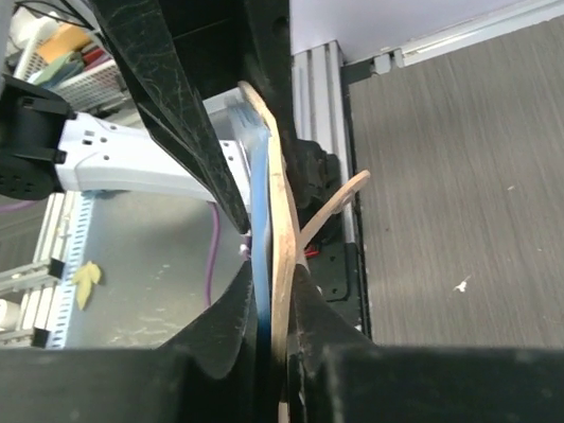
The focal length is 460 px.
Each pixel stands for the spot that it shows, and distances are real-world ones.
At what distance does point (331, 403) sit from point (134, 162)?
417mm

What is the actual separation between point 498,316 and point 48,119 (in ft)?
1.524

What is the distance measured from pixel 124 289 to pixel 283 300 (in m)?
0.627

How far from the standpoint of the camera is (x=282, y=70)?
0.639 feet

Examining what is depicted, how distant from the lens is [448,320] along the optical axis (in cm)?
46.2

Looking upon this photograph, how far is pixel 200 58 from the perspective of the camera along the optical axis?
214 millimetres

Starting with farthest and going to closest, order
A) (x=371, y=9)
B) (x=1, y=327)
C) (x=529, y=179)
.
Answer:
1. (x=1, y=327)
2. (x=371, y=9)
3. (x=529, y=179)

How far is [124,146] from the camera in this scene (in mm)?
427

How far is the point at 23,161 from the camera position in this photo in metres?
0.394

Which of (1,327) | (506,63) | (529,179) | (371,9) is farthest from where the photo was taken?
(1,327)

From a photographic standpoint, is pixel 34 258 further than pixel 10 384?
Yes

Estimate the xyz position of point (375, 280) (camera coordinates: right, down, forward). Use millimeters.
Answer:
(105, 78, 516)

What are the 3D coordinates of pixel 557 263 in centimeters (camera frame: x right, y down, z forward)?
(26.6, 5.0, 44.0)

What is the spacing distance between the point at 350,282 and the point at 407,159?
0.557 ft

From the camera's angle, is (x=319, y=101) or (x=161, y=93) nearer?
(x=161, y=93)

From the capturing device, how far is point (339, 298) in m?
0.515

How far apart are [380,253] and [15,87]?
40.3 centimetres

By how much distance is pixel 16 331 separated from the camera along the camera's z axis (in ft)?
2.397

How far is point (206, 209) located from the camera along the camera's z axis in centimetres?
67.7

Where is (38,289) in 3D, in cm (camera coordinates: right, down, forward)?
(-41.1, 13.3, 76.8)

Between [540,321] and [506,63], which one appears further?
[506,63]

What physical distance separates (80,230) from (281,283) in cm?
76.0

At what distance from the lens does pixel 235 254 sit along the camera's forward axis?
616 mm
